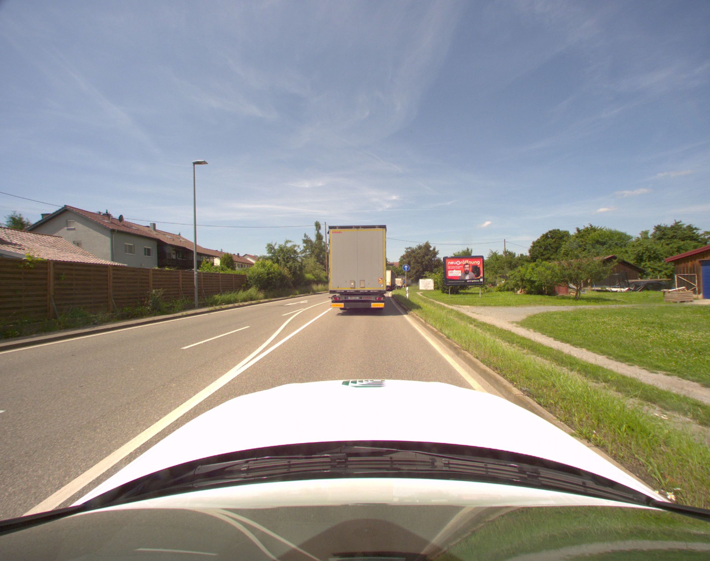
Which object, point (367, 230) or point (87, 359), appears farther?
point (367, 230)

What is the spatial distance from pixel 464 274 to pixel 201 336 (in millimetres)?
23452

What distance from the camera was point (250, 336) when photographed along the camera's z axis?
7538mm

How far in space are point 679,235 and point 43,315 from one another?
7500 centimetres

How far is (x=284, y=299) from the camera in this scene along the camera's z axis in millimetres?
22490

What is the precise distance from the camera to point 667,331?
323 inches

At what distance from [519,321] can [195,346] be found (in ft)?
39.5

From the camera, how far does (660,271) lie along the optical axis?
3540 cm

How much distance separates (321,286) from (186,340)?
32.0 metres

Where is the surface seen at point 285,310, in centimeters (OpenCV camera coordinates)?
(-402, 168, 1425)

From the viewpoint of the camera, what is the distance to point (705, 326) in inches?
358

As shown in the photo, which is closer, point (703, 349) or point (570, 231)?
point (703, 349)

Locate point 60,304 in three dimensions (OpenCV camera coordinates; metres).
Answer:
(-9.58, 0.82, 8.49)

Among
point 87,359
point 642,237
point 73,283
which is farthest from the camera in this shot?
point 642,237

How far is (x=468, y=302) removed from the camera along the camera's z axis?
2164 centimetres

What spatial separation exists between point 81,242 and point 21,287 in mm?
30225

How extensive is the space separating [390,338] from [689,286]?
3216 centimetres

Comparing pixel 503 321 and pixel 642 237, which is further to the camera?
pixel 642 237

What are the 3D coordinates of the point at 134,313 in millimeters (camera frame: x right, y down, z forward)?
(-9186, 1395, 10825)

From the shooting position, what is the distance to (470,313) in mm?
14976

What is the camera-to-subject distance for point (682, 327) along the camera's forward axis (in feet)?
28.9

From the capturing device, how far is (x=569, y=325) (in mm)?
9765

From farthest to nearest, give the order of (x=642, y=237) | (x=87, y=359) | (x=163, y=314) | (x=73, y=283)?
(x=642, y=237) > (x=163, y=314) > (x=73, y=283) > (x=87, y=359)
